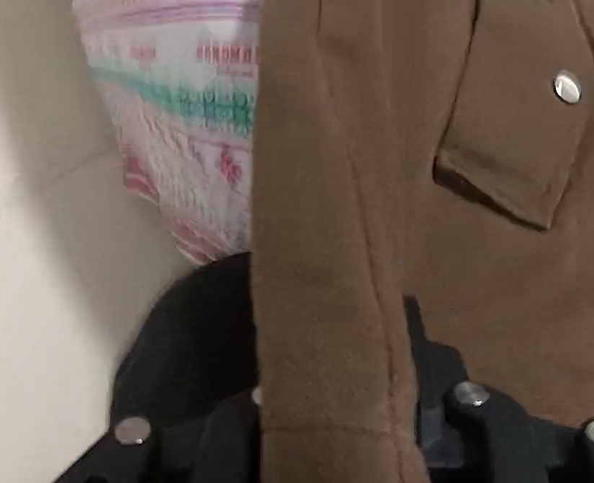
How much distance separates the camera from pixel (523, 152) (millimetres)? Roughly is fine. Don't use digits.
One hundred sixty-three millimetres.
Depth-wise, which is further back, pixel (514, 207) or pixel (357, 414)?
Pixel (514, 207).
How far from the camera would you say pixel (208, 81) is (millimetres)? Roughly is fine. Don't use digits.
One hundred seventy-five millimetres.
